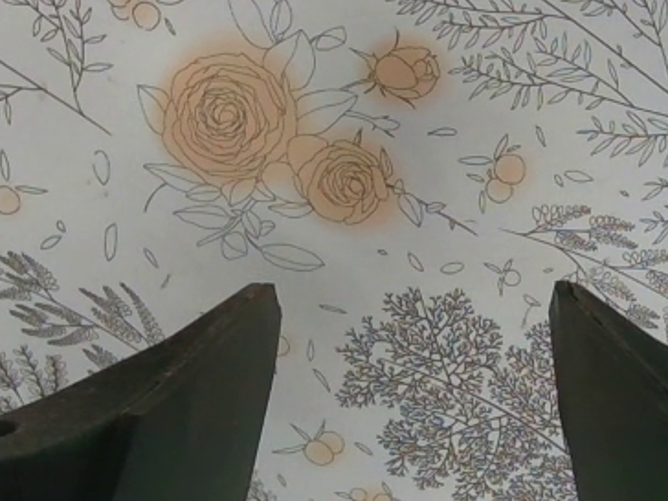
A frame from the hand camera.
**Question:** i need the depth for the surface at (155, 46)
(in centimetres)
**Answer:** 22.0 centimetres.

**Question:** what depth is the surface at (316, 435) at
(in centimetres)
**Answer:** Maybe 26.0 centimetres.

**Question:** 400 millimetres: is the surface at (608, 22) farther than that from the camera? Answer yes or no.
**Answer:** no

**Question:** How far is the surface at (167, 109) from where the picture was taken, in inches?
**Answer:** Roughly 8.9 inches.

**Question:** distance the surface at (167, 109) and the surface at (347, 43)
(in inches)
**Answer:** I get 2.3 inches.

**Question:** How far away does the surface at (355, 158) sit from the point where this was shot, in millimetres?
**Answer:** Somewhere near 226 millimetres.

